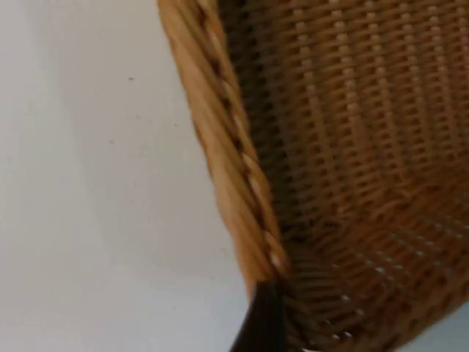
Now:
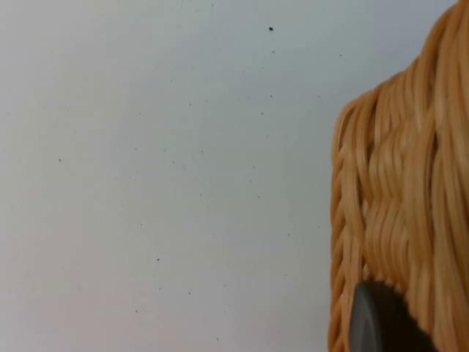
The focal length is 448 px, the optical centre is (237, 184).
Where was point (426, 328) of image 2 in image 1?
on the gripper
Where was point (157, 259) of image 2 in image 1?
[130, 80]
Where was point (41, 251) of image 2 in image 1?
out of view
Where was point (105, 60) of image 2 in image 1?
out of view
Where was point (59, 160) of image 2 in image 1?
out of view
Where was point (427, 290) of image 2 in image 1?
moved
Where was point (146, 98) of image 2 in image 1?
out of view
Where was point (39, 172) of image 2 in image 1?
out of view
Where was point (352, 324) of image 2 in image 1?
on the gripper
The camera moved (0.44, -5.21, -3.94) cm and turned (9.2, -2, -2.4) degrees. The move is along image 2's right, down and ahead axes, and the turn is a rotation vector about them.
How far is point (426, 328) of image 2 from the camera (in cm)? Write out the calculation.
In image 1: it moves with the camera, so can't triangulate
Depth by eye ≈ 8.6 cm
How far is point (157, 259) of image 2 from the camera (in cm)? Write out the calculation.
In image 1: (130, 80)
Lens distortion: small
Corrected for the turn = (130, 80) rotated by (-9.2, 2, 2.4) degrees = (152, 150)
Shift in y = 150 - 259 = -109 px
Pixels from centre = 150 - 184 = -34 px
Depth = (focal length * move down - pixels from centre * move ahead) / shift = (448 * (-5.21) - (-34) * (-3.94)) / (-109) = (-2334.08 - 133.96) / (-109) = -2468.04 / (-109) = 22.6 cm
